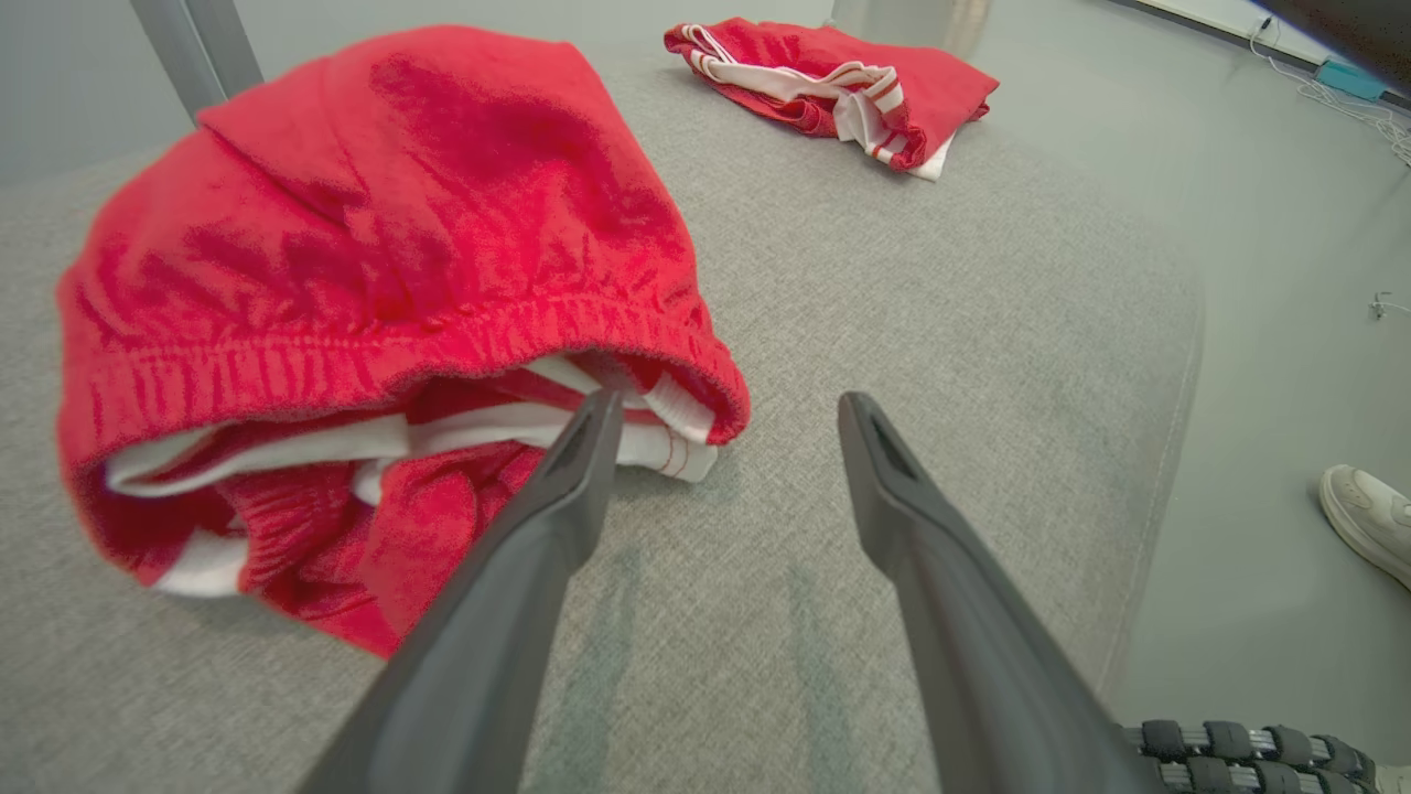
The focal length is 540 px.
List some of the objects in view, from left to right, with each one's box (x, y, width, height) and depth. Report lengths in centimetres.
1. folded red garment: [57, 26, 691, 629], 9.9 cm
2. folded red garment: [665, 18, 334, 163], 29.3 cm

